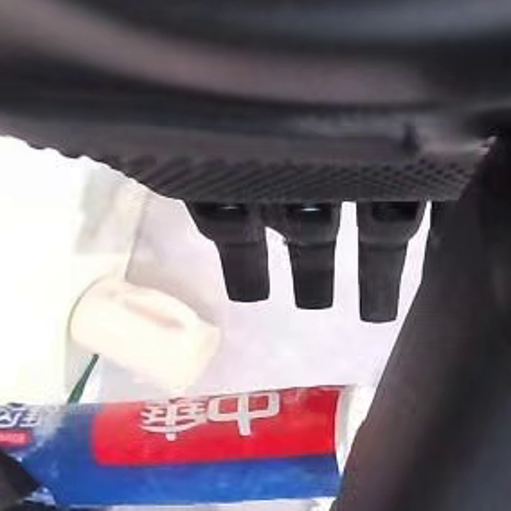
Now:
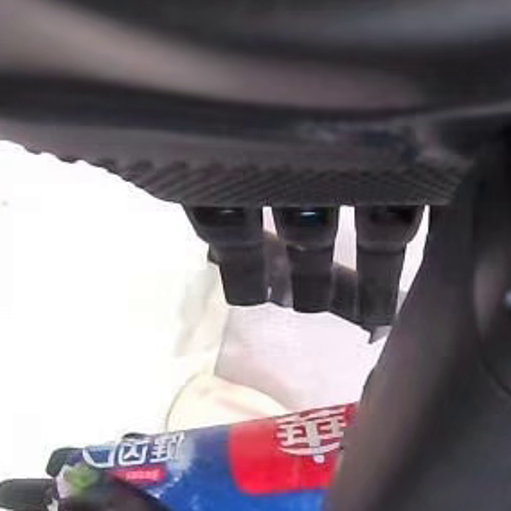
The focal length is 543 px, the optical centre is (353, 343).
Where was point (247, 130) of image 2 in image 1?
on the gripper
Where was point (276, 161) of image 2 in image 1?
on the gripper
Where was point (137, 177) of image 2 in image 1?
on the gripper
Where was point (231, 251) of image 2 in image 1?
on the gripper
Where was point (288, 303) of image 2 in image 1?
on the gripper
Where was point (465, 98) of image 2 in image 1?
on the gripper
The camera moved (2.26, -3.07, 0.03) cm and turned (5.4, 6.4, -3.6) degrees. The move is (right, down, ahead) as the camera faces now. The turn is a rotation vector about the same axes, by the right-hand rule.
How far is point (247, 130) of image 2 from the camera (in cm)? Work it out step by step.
Match in image 1: it moves with the camera, so can't triangulate
Estimated depth ≈ 5.5 cm
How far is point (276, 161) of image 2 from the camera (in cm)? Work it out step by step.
Match in image 1: it moves with the camera, so can't triangulate
Estimated depth ≈ 6.1 cm
